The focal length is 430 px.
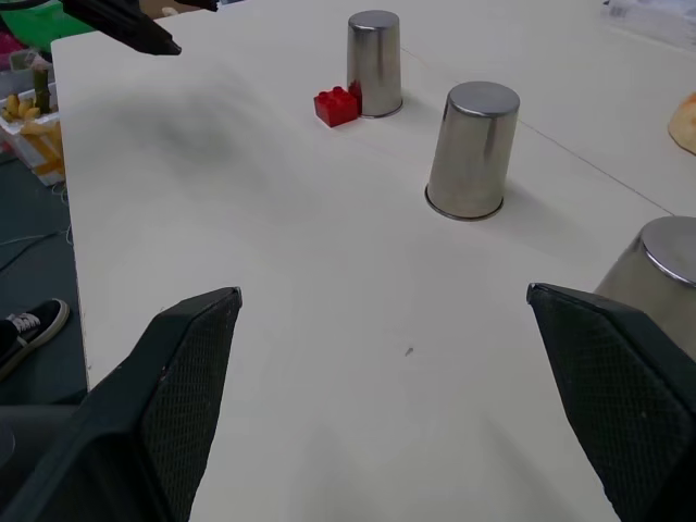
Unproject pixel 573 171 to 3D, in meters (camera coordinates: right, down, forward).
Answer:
(0.176, -0.068, 0.325)

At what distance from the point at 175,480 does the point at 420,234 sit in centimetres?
23.9

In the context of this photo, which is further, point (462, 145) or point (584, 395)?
point (462, 145)

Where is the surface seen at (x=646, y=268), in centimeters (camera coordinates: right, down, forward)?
(11.9, 0.3, 16.6)

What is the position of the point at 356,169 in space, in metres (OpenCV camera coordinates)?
(0.011, -0.073, 0.341)

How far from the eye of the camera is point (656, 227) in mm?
173

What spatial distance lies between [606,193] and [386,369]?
0.22 meters

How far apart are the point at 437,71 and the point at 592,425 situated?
43.4 centimetres

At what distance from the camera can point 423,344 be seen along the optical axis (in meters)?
0.22

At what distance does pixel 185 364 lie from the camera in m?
0.07

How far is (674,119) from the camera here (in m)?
0.35

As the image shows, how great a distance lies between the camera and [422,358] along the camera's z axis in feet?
0.71

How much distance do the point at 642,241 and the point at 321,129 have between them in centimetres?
27.8

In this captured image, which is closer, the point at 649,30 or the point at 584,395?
the point at 584,395

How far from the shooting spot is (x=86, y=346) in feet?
0.78

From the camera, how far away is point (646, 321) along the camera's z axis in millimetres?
73

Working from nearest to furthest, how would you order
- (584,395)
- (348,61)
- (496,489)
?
(584,395) < (496,489) < (348,61)

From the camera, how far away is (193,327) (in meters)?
0.07

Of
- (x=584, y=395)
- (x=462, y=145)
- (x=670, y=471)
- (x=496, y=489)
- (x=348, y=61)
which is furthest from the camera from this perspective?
(x=348, y=61)

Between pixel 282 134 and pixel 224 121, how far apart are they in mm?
63

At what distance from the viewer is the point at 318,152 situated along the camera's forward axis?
36.0 cm

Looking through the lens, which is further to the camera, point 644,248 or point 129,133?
point 129,133

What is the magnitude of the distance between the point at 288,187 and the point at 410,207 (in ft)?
0.31
